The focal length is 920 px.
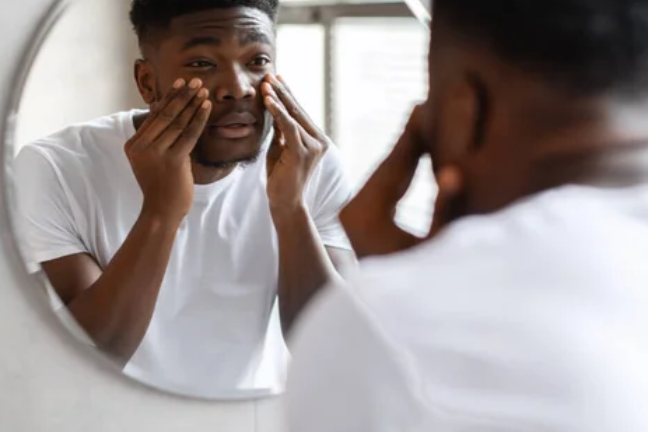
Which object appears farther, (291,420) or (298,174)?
(298,174)

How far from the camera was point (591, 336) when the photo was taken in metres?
0.42

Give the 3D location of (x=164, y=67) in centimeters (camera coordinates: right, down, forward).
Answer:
(-15, -14, 86)

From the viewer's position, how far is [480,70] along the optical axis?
49 cm

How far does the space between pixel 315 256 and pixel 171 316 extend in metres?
0.16

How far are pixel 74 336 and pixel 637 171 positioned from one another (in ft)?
1.93

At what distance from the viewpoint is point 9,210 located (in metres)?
0.85

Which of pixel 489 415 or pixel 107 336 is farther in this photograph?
pixel 107 336

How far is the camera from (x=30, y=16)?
0.84 m

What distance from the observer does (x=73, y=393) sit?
2.98 ft

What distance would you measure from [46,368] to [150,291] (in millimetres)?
125

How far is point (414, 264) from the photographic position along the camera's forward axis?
1.52 feet

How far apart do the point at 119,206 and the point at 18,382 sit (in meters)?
0.20

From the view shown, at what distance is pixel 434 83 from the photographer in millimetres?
530

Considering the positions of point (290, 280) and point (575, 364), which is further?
point (290, 280)

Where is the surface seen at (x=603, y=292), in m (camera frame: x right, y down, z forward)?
(0.13, 0.04, 0.43)

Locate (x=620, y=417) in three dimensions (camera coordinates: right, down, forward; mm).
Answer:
(135, 92, 420)

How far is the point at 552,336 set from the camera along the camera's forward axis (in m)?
0.42

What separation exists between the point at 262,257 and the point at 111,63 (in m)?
0.25

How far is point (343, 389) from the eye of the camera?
0.45 m
